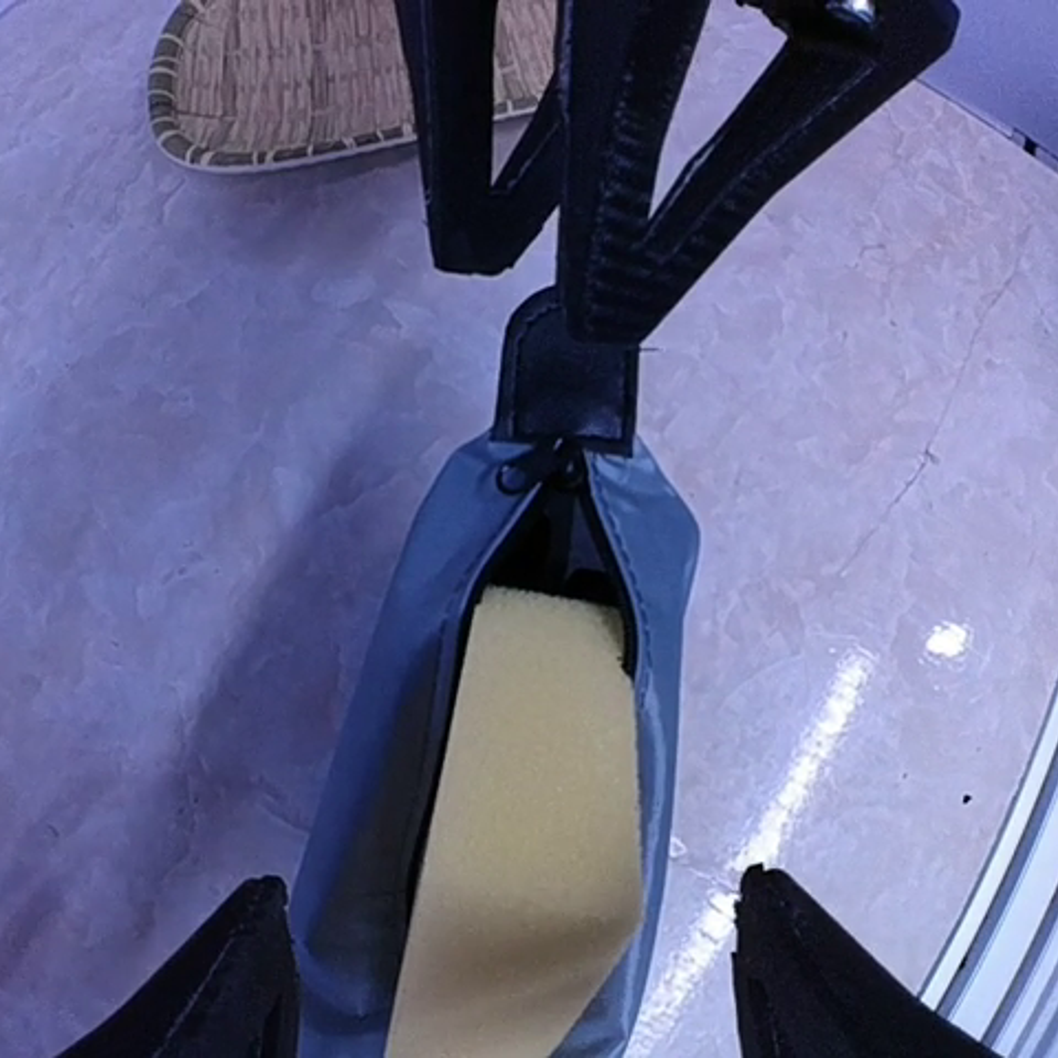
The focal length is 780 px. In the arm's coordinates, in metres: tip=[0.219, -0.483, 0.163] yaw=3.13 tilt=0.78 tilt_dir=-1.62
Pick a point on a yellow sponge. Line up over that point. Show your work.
Yellow sponge: at (530, 898)
Going straight down, the gripper lands at: (510, 898)
Error right in the picture ~ 0.003 m
Error up in the picture ~ 0.000 m
Picture right, in the arm's axes = (cos(yaw), sin(yaw)) = (cos(3.13), sin(3.13)) = (-1.000, 0.012)
Picture up, in the arm's axes = (-sin(yaw), cos(yaw)) = (-0.012, -1.000)
Move = error right * picture right + error up * picture up = 0.003 * (-1.000, 0.012) + 0.000 * (-0.012, -1.000) = (-0.003, 0.000) m
New position = tip + move = (0.219, -0.483) + (-0.003, 0.000) = (0.216, -0.483) m
Length of the move = sqrt((-0.003)**2 + 0.000**2) = 0.003 m
Lined up already (within 0.02 m)? 0.003 < 0.02, so yes
